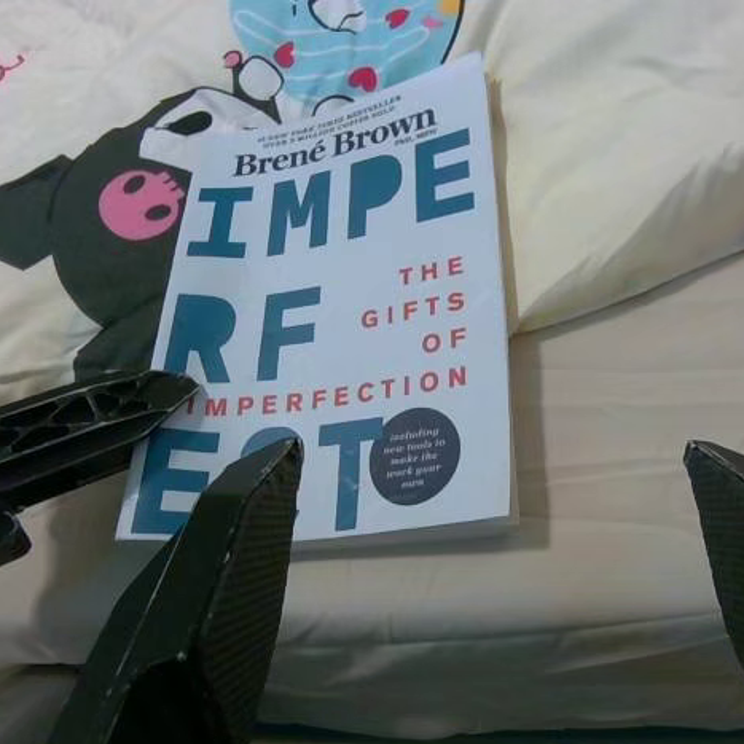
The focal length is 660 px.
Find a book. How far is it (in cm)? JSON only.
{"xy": [335, 317], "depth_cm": 25.2}
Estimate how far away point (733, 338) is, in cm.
22.7
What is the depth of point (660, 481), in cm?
21.5
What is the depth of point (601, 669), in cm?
23.4
